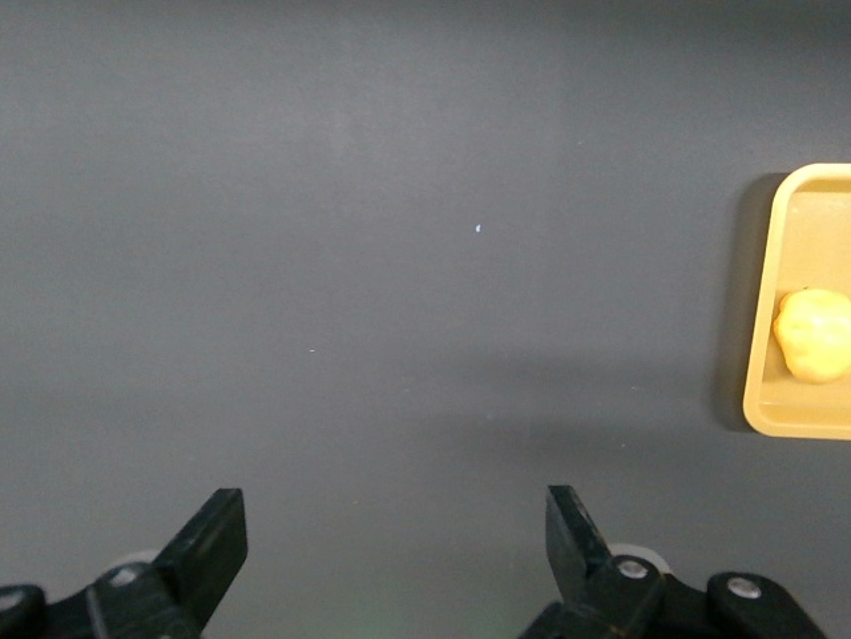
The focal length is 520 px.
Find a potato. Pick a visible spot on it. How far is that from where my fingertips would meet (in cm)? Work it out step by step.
Where the fingertips would meet: pixel (397, 520), depth ≈ 16.4 cm
Potato: pixel (814, 334), depth ≈ 47.5 cm
Ahead = object depth - fingertip depth = 47.5 - 16.4 = 31.1 cm
Right of the fingertips ≈ 36.9 cm
Down from the fingertips ≈ -5.3 cm
Straight-line distance = √(ahead² + right² + down²) = √(31.1² + 36.9² + (-5.3)²) = 48.5 cm
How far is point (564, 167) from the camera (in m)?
0.50
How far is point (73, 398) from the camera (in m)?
0.59
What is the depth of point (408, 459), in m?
0.57
